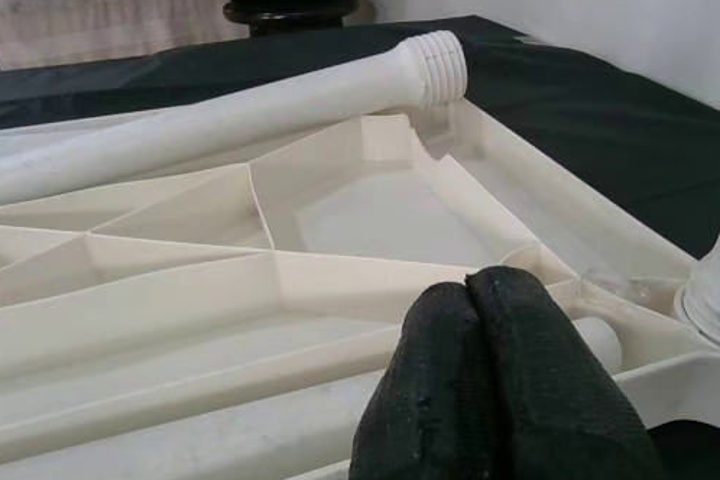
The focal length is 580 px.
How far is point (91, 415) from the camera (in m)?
0.185
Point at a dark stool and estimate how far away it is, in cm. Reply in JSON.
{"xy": [288, 20], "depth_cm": 98.4}
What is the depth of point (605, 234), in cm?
30.3
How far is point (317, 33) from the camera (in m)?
0.745
